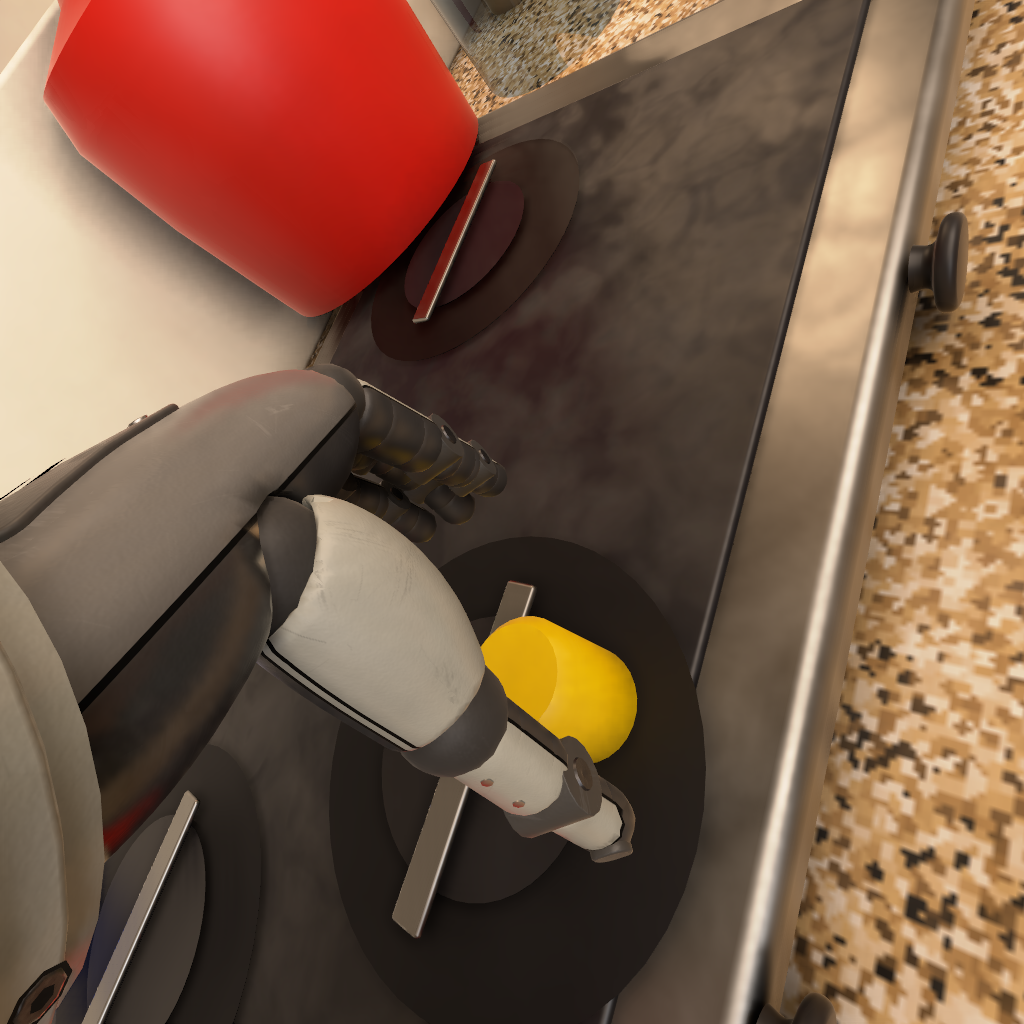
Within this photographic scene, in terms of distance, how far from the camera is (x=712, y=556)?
22.8cm

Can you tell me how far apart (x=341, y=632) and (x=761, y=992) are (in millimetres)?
185

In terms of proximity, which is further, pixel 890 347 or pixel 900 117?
pixel 900 117

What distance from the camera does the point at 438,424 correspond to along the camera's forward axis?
0.491 feet

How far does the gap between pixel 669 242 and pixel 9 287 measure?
45.0 cm

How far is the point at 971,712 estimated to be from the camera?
0.193m

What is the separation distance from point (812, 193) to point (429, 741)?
29.3 cm

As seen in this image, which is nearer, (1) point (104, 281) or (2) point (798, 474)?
(2) point (798, 474)

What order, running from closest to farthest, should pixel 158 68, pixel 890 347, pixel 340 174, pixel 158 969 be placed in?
pixel 890 347 → pixel 158 969 → pixel 158 68 → pixel 340 174

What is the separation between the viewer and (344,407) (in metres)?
0.103

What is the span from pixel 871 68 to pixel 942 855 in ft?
1.091

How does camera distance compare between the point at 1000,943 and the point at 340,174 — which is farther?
the point at 340,174

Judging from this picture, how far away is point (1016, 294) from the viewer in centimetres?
23.6

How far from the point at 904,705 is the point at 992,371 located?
0.132 metres

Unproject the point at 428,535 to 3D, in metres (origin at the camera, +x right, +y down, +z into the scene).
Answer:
(-0.026, 0.007, 0.190)

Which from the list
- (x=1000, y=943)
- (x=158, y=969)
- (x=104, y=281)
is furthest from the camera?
(x=104, y=281)

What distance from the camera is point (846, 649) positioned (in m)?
0.210

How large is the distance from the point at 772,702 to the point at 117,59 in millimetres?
470

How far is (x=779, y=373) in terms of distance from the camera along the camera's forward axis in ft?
0.812

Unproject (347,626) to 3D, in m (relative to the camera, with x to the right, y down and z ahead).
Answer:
(-0.021, 0.014, 0.075)

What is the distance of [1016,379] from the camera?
8.83 inches

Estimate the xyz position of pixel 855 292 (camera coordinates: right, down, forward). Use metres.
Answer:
(0.138, -0.088, 0.242)

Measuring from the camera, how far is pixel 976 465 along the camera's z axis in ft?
0.724
